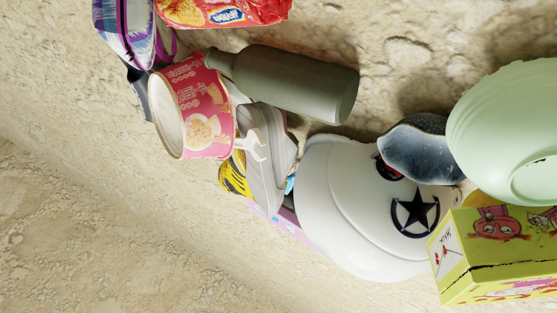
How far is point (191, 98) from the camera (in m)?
0.59
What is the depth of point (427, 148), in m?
0.45
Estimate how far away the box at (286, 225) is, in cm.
93.3
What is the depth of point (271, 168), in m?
0.61
